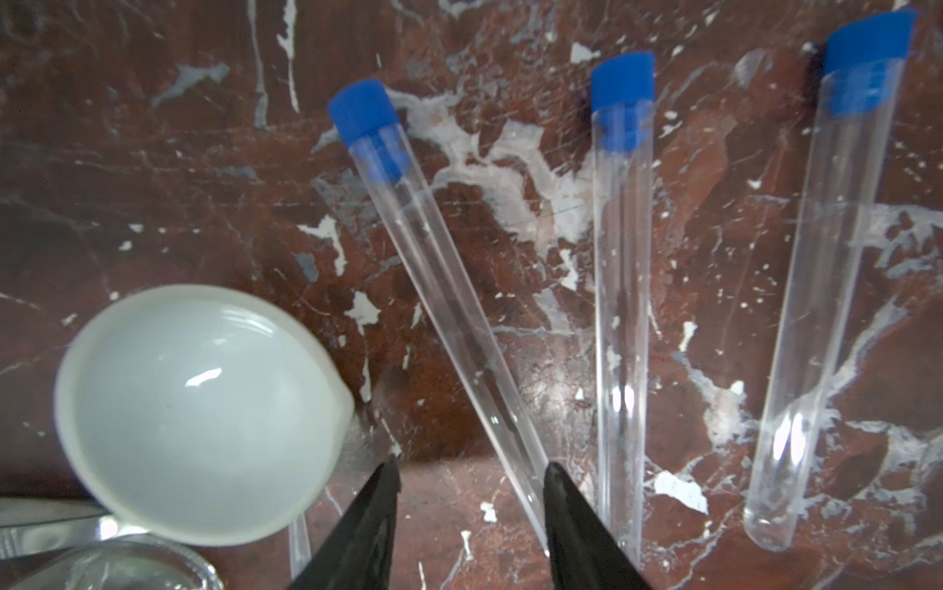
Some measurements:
Would you say the blue lid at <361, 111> is narrower than 3 centimeters?
=> Yes
Locate the blue lid first; is the blue-capped test tube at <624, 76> on its left or right side in the image?
=> right
To bring the white dish at <204, 402> to the blue lid, should the robot move it toward the left or the right side of the image?
=> right
Moving the blue lid toward the white dish at <204, 402>: up or down, as seen in the picture?
=> down
With respect to the blue-capped test tube, does the white dish at <204, 402> appear down or up in the frame?
=> down
